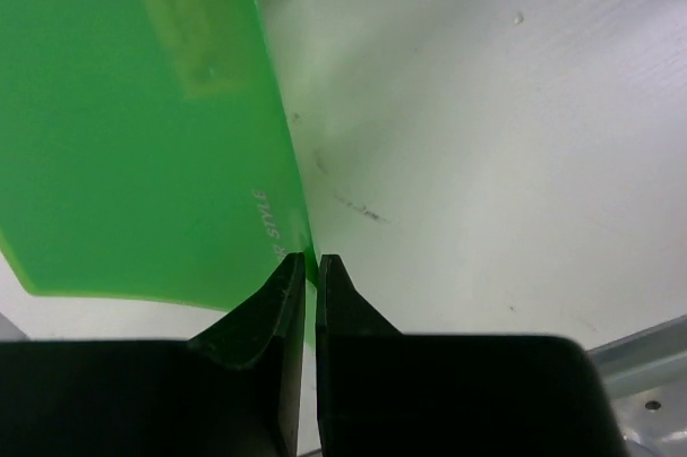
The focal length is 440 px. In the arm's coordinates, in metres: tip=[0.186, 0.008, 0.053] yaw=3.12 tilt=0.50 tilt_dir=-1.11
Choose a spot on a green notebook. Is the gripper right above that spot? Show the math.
Green notebook: at (131, 172)
Spot straight below the gripper: (348, 197)
Error right in the image: about -0.083 m
Error up in the image: about 0.018 m
Image right, in the arm's axes = (cos(yaw), sin(yaw)) = (cos(3.12), sin(3.12)) = (-1.000, 0.022)
Image up, in the arm's axes = (-sin(yaw), cos(yaw)) = (-0.022, -1.000)
Move = error right * image right + error up * image up = -0.083 * (-1.000, 0.022) + 0.018 * (-0.022, -1.000) = (0.083, -0.020) m
New position = tip + move = (0.186, 0.008) + (0.083, -0.020) = (0.269, -0.012) m
Length of the move = sqrt(0.083^2 + (-0.020)^2) = 0.085 m
Lined up (within 0.02 m)? 0.085 >= 0.02, so no
